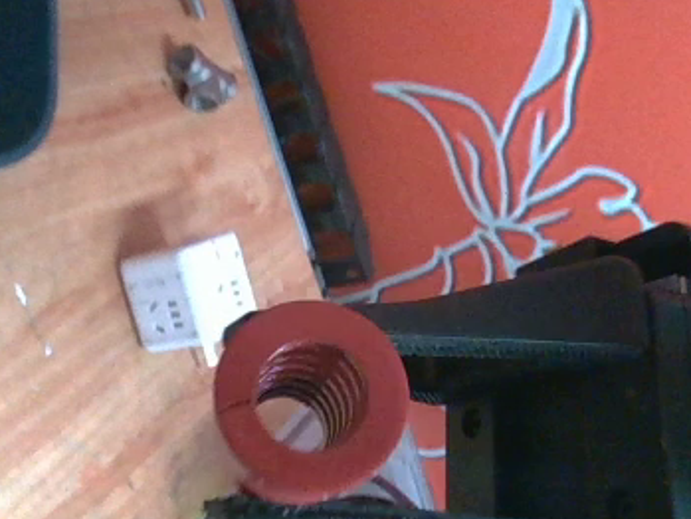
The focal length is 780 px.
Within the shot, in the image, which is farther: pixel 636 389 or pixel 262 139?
pixel 262 139

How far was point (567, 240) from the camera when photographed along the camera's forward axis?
0.669m

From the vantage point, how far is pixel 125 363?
448 millimetres

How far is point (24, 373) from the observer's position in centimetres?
38.1

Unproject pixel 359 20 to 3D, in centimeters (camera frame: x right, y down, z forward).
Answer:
(1.1, -20.3, 67.3)

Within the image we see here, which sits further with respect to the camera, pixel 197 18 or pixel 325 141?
pixel 325 141

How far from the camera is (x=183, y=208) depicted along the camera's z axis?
1.708 ft

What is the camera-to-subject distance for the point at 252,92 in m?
0.629

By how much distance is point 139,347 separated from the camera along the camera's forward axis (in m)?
0.461

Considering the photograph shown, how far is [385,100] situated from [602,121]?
0.590 feet

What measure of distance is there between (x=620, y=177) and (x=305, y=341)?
1.862 feet

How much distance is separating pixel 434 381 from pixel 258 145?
0.459 m

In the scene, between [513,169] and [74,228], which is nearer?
[74,228]

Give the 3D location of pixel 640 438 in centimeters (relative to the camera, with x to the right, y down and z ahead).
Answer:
(5.7, 3.5, 15.3)

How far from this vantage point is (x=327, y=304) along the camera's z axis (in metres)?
0.122

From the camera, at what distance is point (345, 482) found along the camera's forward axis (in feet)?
0.370

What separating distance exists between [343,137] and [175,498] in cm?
37.4

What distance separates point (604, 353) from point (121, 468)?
344 millimetres

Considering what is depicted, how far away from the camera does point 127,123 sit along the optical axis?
485 millimetres

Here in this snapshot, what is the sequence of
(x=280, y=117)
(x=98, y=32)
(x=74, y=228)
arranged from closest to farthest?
1. (x=74, y=228)
2. (x=98, y=32)
3. (x=280, y=117)

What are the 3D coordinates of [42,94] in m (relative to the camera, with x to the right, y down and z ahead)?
(-0.138, -0.075, 0.344)

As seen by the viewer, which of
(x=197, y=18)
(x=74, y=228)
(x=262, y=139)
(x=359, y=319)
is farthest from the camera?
(x=262, y=139)

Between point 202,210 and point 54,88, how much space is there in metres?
0.203
